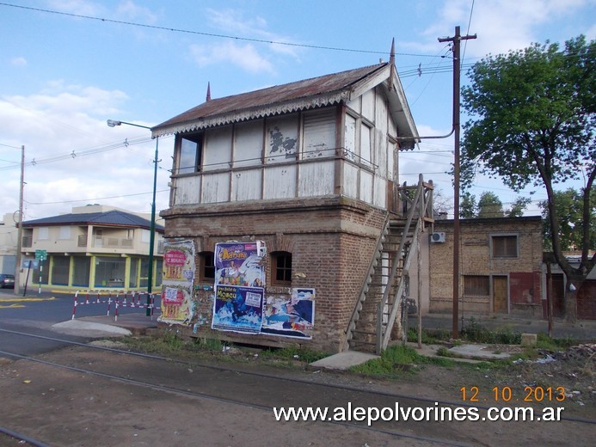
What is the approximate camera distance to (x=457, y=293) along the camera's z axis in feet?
46.9

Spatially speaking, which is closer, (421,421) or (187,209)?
(421,421)

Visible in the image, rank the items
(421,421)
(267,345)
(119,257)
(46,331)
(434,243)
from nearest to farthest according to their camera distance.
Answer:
1. (421,421)
2. (267,345)
3. (46,331)
4. (434,243)
5. (119,257)

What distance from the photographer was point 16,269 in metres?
33.6

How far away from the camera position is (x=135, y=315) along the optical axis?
65.0ft

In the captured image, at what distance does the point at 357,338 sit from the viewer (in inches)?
476

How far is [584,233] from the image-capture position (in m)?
22.7

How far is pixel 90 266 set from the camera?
134 ft

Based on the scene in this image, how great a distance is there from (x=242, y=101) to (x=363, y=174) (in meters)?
4.85

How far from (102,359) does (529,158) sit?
21536 millimetres

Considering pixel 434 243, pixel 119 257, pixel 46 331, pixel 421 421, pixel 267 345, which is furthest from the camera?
pixel 119 257

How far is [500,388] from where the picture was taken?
848cm

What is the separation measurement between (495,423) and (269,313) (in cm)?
637

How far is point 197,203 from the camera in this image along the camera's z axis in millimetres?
13609

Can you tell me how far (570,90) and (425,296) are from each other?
44.0 ft

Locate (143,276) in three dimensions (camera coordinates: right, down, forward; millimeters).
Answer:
(-14722, 5030, 44906)

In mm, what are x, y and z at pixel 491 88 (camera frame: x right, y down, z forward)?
(9093, -6324, 22188)

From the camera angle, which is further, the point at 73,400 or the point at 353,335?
the point at 353,335

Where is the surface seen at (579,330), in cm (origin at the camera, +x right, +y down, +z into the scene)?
(1234, 470, 2072)

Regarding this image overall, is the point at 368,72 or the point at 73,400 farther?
the point at 368,72

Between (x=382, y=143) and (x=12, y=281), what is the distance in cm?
3943

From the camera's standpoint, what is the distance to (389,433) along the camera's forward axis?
5988 millimetres

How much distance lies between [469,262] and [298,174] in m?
18.8
